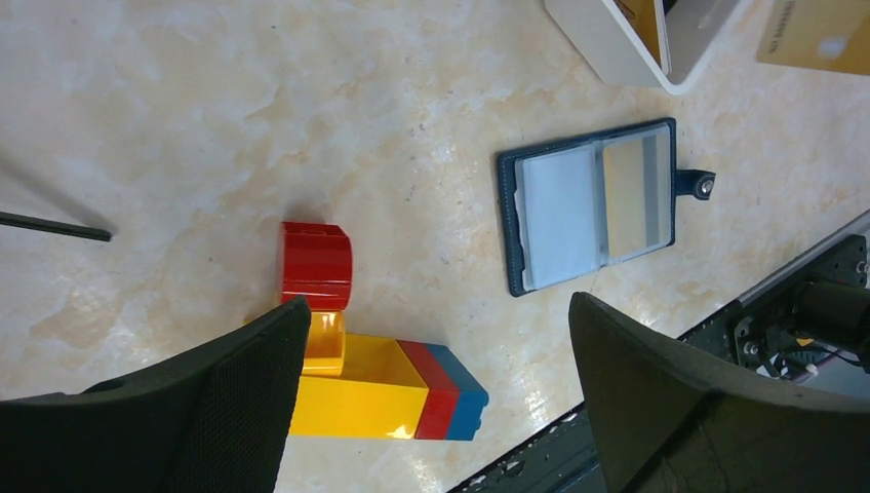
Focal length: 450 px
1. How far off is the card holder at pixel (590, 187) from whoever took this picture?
About 31.5 centimetres.
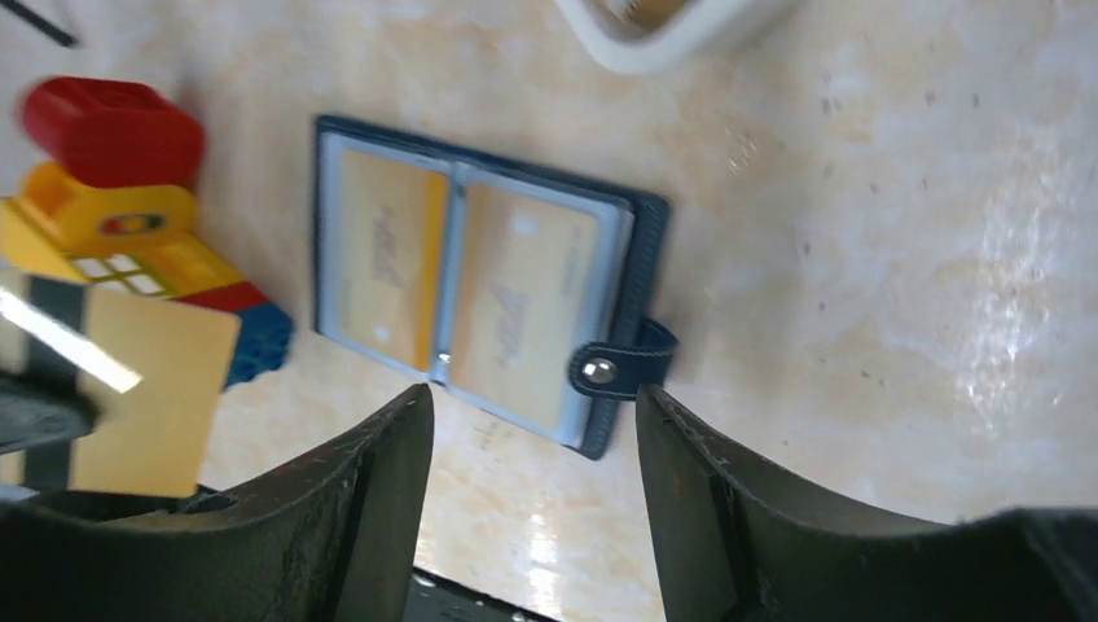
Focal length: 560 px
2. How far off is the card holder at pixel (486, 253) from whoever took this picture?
About 21.1 centimetres.
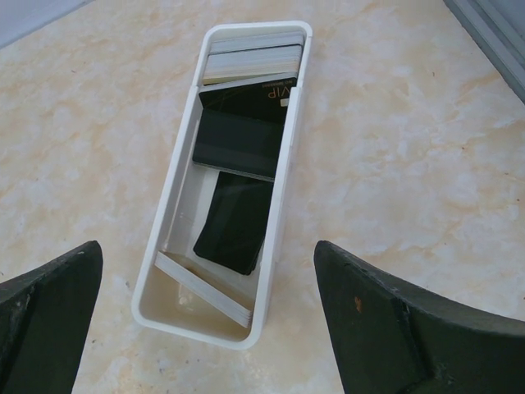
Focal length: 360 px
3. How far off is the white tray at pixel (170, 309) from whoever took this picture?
About 28.1 centimetres.
